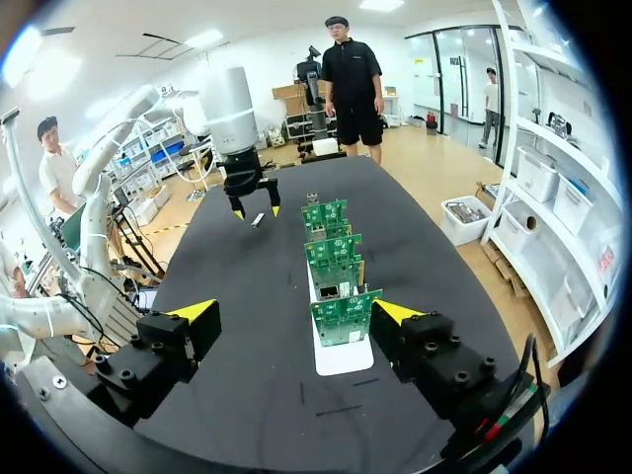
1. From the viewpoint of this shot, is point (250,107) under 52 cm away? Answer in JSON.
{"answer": true}
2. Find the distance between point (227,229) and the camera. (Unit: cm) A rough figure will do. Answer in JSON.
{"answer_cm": 55}
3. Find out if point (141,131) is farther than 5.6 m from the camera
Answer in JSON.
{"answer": false}
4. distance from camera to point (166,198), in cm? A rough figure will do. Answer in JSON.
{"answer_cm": 284}
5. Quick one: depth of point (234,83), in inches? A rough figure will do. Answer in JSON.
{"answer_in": 12}
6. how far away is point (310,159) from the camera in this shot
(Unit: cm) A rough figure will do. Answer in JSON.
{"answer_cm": 248}
